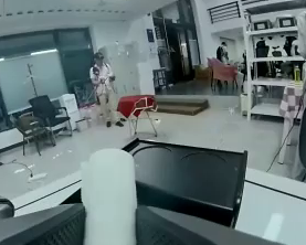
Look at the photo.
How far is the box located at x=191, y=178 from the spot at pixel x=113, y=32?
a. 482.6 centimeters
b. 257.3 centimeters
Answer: a
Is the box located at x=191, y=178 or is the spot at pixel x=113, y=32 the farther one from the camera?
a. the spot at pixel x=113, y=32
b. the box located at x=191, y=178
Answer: a
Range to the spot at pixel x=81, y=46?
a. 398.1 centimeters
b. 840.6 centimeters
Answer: a
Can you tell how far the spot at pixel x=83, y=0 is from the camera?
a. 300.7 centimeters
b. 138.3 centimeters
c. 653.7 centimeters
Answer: a
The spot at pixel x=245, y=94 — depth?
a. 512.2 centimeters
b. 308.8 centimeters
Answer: b
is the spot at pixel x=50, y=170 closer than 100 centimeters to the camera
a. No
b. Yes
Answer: a
